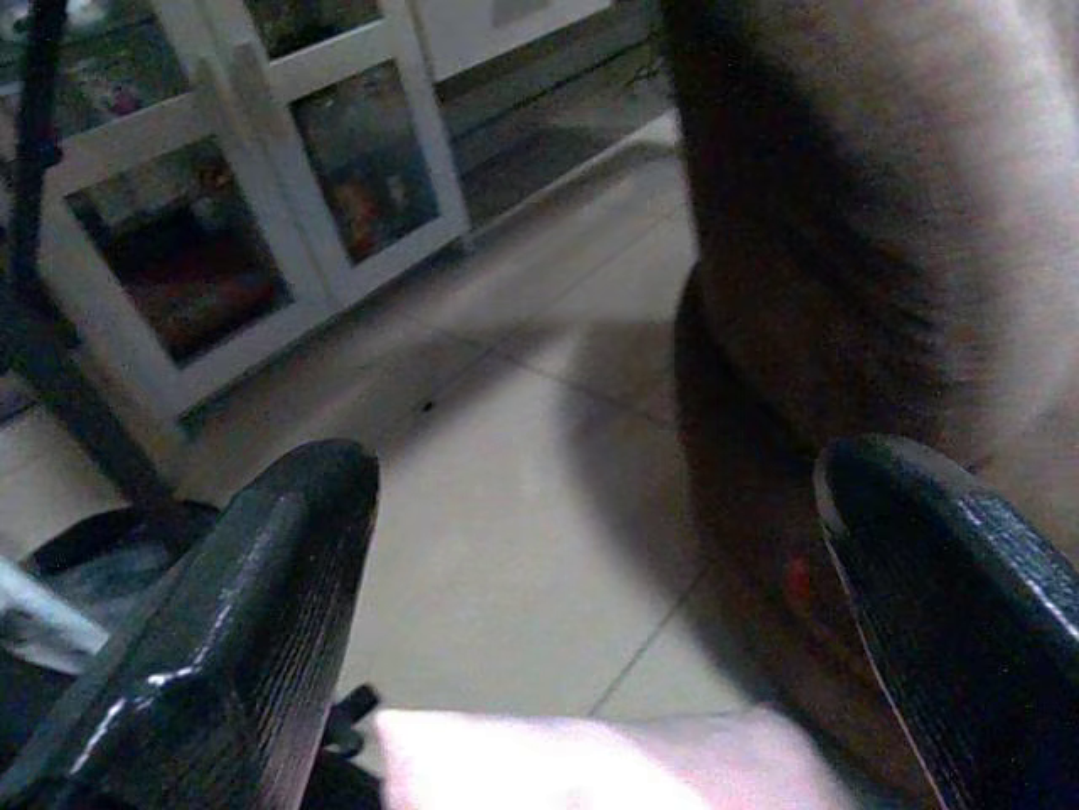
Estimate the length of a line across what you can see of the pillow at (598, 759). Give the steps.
Actual size ≈ 35.5 cm
Endpoints: (385, 759), (821, 759)
Apparent size = 821 − 385 = 436 px
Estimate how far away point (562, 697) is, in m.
0.731
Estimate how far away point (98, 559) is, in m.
0.728
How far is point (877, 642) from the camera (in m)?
0.085
